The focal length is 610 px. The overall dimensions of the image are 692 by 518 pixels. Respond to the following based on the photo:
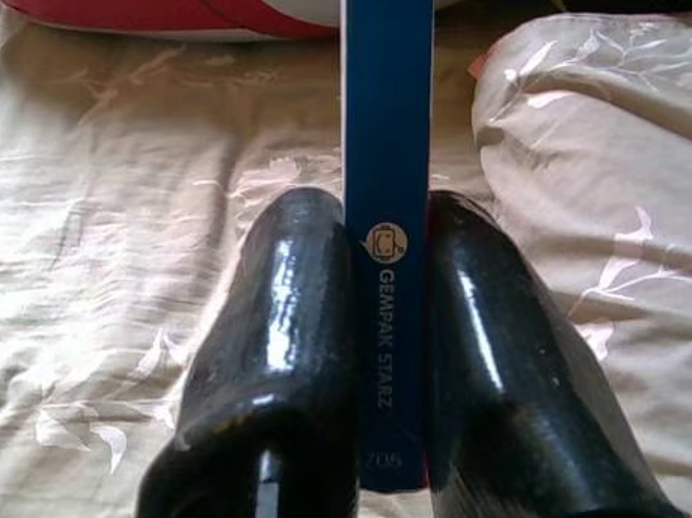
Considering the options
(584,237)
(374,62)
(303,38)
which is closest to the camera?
(374,62)

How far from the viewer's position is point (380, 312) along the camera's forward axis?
76 mm

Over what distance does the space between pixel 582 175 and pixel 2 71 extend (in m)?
0.592

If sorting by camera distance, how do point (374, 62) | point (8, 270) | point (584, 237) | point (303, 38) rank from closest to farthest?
1. point (374, 62)
2. point (584, 237)
3. point (8, 270)
4. point (303, 38)

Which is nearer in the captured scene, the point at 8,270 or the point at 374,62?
the point at 374,62

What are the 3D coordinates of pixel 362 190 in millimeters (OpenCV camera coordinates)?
(2, -8, 74)

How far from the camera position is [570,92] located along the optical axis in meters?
0.461

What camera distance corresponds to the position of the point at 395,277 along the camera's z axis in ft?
0.248

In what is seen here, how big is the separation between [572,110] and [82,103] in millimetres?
469

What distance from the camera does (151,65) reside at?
0.653m

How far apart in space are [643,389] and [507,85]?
0.917 ft

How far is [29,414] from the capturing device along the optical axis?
1.336 ft

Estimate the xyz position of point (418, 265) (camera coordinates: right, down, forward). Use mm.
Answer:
(9, 1, 76)

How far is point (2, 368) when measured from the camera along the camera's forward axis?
1.414ft

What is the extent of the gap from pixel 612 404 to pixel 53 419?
0.409m

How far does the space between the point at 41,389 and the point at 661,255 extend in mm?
413

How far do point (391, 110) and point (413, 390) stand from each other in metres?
0.036

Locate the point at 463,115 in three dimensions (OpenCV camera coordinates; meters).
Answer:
(0.112, -0.138, 0.580)

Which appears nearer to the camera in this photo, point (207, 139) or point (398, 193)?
point (398, 193)

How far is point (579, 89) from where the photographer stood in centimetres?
45.8

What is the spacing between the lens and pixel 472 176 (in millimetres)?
536

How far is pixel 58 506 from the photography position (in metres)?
0.370

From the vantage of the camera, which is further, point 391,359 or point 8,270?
point 8,270
